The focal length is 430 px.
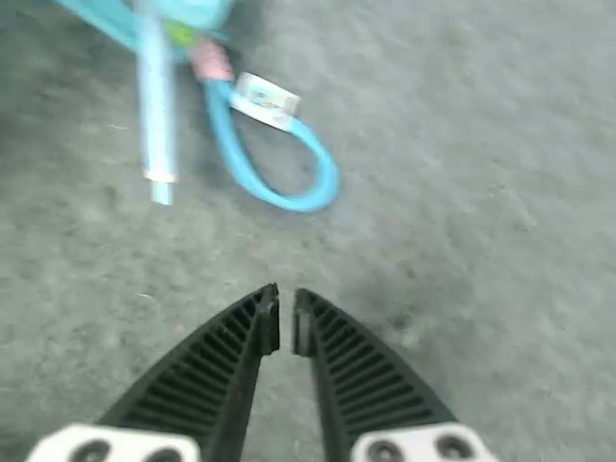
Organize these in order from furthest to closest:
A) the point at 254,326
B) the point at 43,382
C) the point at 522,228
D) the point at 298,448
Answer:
the point at 522,228 > the point at 298,448 > the point at 43,382 > the point at 254,326

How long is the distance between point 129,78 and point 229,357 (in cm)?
18.4

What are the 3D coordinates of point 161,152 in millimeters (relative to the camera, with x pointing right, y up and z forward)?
(-78, 39, 217)

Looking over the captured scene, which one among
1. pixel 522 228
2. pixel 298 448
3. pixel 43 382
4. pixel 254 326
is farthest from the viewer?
pixel 522 228

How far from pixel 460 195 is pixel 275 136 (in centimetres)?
12.6

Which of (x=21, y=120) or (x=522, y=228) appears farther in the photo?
(x=522, y=228)

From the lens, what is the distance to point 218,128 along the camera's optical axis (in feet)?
0.774

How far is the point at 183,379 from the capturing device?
0.091 metres

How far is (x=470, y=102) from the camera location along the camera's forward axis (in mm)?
290

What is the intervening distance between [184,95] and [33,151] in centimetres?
7.9

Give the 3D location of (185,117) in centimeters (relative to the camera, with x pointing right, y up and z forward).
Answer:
(-7.1, 6.1, 23.5)

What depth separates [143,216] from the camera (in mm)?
226

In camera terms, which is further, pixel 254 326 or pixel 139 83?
pixel 139 83

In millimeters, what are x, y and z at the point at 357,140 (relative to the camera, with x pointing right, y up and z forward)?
(25, 56, 265)

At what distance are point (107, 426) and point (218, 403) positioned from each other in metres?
0.020

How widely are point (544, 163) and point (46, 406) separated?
0.332m

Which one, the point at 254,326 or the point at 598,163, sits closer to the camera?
the point at 254,326

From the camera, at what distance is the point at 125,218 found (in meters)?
0.224

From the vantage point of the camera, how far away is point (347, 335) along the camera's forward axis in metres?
0.113

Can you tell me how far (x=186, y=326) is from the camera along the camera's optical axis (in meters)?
0.230

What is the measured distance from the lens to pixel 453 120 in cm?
28.5

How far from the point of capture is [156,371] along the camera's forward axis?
0.093 m

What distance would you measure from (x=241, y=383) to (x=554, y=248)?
0.898 feet
